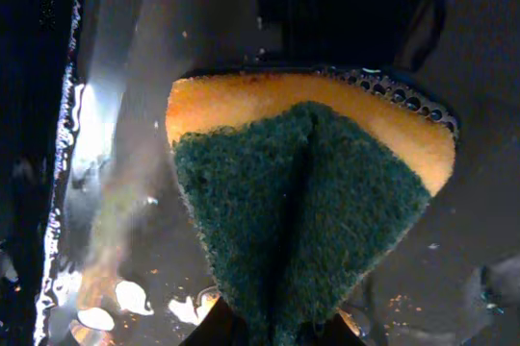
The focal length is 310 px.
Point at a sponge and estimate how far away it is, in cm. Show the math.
Pixel: (272, 178)
Edge pixels: (310, 74), (310, 321)
Size in pixels = 321 - 74 = 247 px
Real size ≈ 5.1 cm
Depth = focal length × real size / size in pixels = 310 × 5.1 / 247 = 6.4 cm
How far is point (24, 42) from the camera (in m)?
0.077
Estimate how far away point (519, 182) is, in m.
0.078
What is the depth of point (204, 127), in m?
0.063
